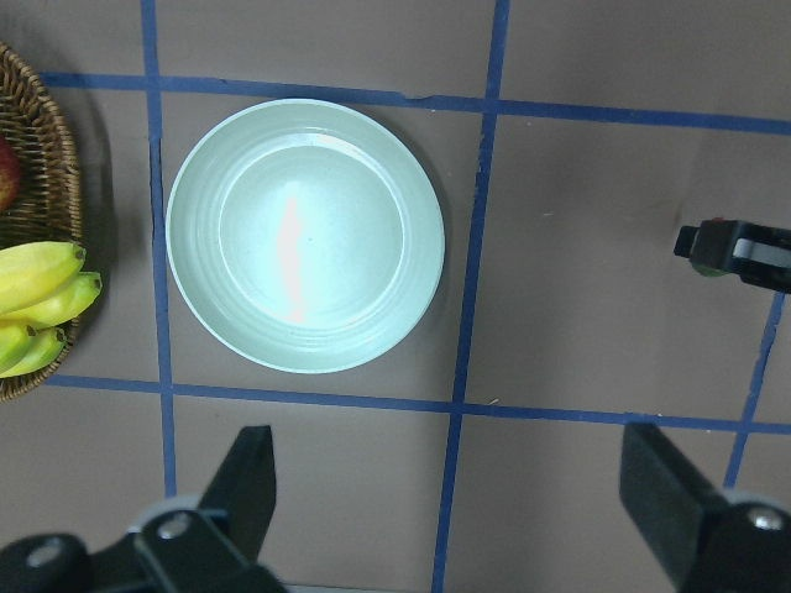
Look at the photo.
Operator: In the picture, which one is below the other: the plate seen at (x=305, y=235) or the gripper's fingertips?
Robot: In the picture, the gripper's fingertips are below the plate seen at (x=305, y=235).
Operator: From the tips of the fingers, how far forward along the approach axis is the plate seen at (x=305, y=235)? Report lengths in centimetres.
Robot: Something like 27.7 centimetres.
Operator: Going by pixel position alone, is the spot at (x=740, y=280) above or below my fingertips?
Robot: The spot at (x=740, y=280) appears above the fingertips in the frame.
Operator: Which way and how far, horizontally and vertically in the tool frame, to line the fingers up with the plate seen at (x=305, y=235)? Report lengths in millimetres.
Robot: It's 91 millimetres left and 26 millimetres up in the gripper's frame.
